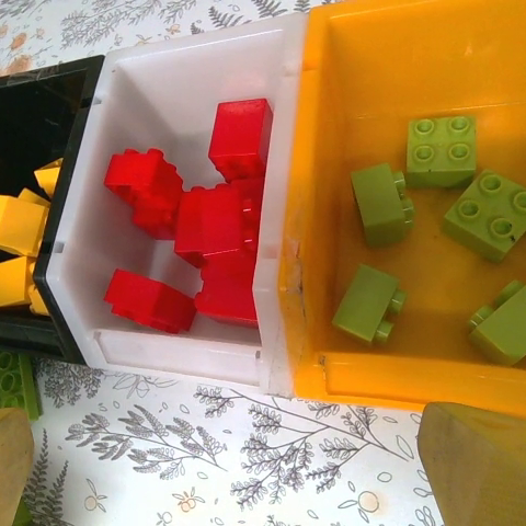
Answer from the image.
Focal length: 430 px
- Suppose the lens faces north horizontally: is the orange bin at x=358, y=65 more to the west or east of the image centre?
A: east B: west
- A
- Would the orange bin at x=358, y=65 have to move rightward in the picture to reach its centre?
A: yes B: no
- B
